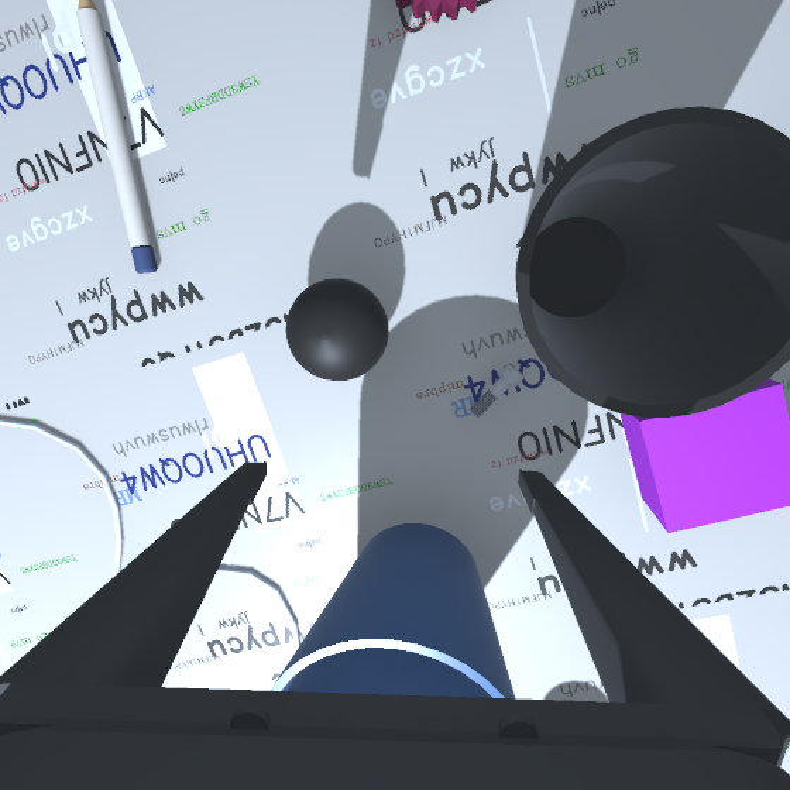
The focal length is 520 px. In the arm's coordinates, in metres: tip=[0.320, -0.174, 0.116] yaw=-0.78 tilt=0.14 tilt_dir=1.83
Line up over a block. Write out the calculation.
Block: at (714, 460)
Where the gripper would land: (417, 399)
Offset right in the image ≈ 0.118 m
Offset up in the image ≈ -0.008 m
Image right, in the arm's axes = (cos(yaw), sin(yaw)) = (cos(-0.78), sin(-0.78)) = (0.711, -0.703)
Image up, in the arm's axes = (-sin(yaw), cos(yaw)) = (0.703, 0.711)
Move = offset right × image right + offset up × image up = 0.118 × (0.711, -0.703) + (-0.008) × (0.703, 0.711) = (0.078, -0.089) m
Target = tip + move = (0.320, -0.174) + (0.078, -0.089) = (0.398, -0.263) m
Length of the move = √(0.078² + (-0.089)²) = 0.118 m
Lined up to begin with (within 0.02 m)? 0.118 ≥ 0.02, so no
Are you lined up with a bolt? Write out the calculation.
Bolt: at (498, 388)
Where the gripper would land: (417, 399)
Offset right in the image ≈ 0.036 m
Offset up in the image ≈ 0.009 m
Image right, in the arm's axes = (cos(yaw), sin(yaw)) = (cos(-0.78), sin(-0.78)) = (0.711, -0.703)
Image up, in the arm's axes = (-sin(yaw), cos(yaw)) = (0.703, 0.711)
Move = offset right × image right + offset up × image up = 0.036 × (0.711, -0.703) + 0.009 × (0.703, 0.711) = (0.032, -0.019) m
Target = tip + move = (0.320, -0.174) + (0.032, -0.019) = (0.352, -0.193) m
Length of the move = √(0.032² + (-0.019)²) = 0.037 m
Lined up (within 0.02 m)? 0.037 ≥ 0.02, so no
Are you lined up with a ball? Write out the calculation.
Ball: at (337, 329)
Where the gripper would land: (417, 399)
Offset right in the image ≈ -0.029 m
Offset up in the image ≈ 0.036 m
Image right, in the arm's axes = (cos(yaw), sin(yaw)) = (cos(-0.78), sin(-0.78)) = (0.711, -0.703)
Image up, in the arm's axes = (-sin(yaw), cos(yaw)) = (0.703, 0.711)
Move = offset right × image right + offset up × image up = -0.029 × (0.711, -0.703) + 0.036 × (0.703, 0.711) = (0.005, 0.046) m
Target = tip + move = (0.320, -0.174) + (0.005, 0.046) = (0.325, -0.128) m
Length of the move = √(0.005² + 0.046²) = 0.046 m
Lined up (within 0.02 m)? 0.046 ≥ 0.02, so no
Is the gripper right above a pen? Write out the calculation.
Pen: at (116, 136)
Where the gripper would land: (417, 399)
Offset right in the image ≈ -0.134 m
Offset up in the image ≈ 0.111 m
Image right, in the arm's axes = (cos(yaw), sin(yaw)) = (cos(-0.78), sin(-0.78)) = (0.711, -0.703)
Image up, in the arm's axes = (-sin(yaw), cos(yaw)) = (0.703, 0.711)
Move = offset right × image right + offset up × image up = -0.134 × (0.711, -0.703) + 0.111 × (0.703, 0.711) = (-0.017, 0.173) m
Target = tip + move = (0.320, -0.174) + (-0.017, 0.173) = (0.303, -0.001) m
Length of the move = √((-0.017)² + 0.173²) = 0.174 m
Lined up (within 0.02 m)? 0.174 ≥ 0.02, so no
